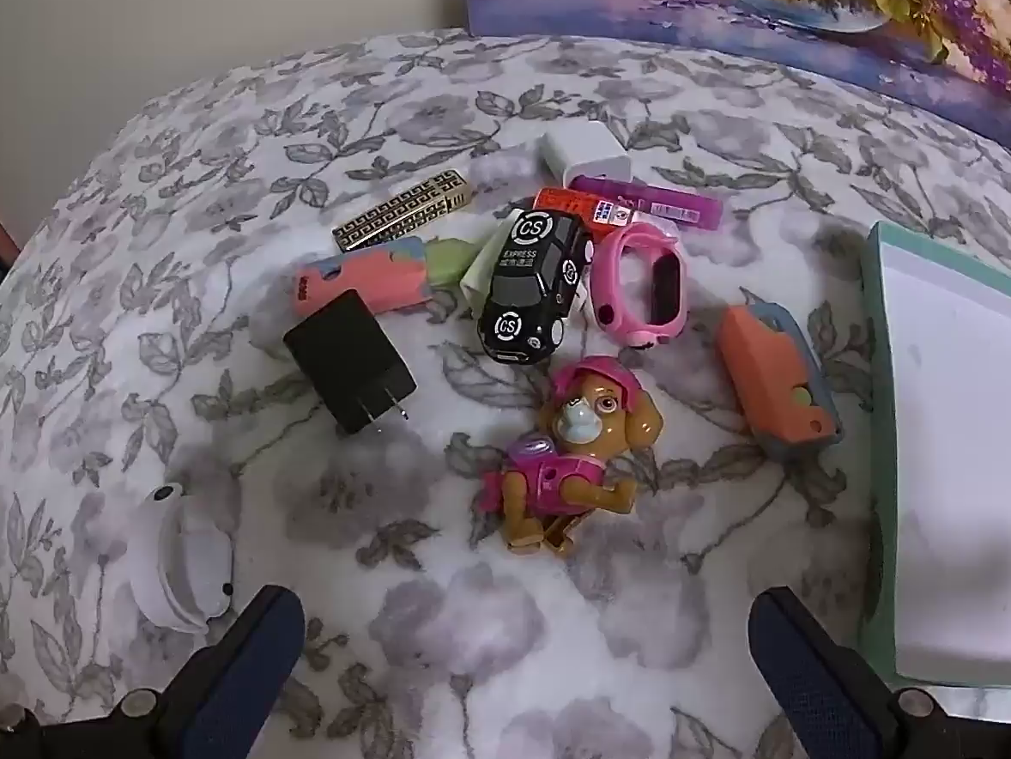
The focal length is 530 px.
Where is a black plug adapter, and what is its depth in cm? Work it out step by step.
Location: (355, 371)
Edges: (313, 386), (387, 337)
Apparent size = √((387 - 313)² + (386 - 337)²) = 89 px
Real size ≈ 3.8 cm
Distance from the camera = focal length × real size / apparent size = 530 × 3.8 / 89 = 22.6 cm
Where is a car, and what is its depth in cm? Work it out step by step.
Location: (547, 254)
Edges: (494, 272), (573, 301)
Apparent size = √((573 - 494)² + (301 - 272)²) = 84 px
Real size ≈ 3.4 cm
Distance from the camera = focal length × real size / apparent size = 530 × 3.4 / 84 = 21.5 cm
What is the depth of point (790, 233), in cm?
25.9
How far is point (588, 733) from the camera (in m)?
0.170
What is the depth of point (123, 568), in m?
0.210
